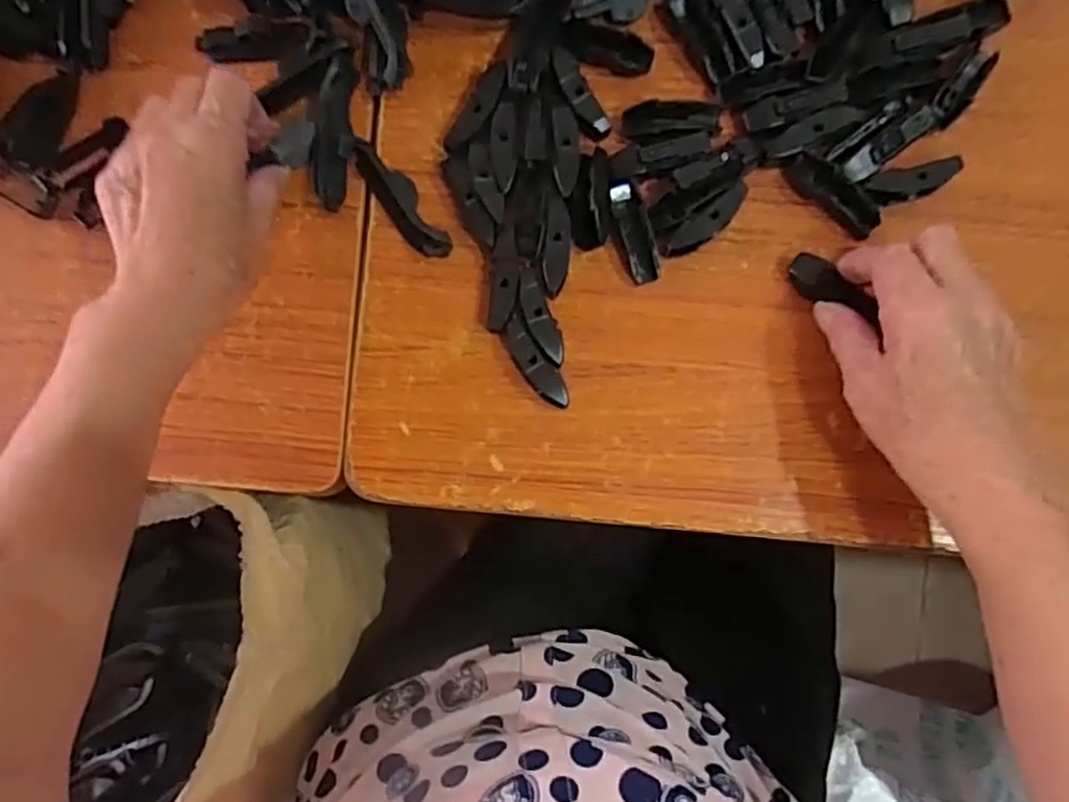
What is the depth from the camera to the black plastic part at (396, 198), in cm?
38.3
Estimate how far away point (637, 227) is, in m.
0.37
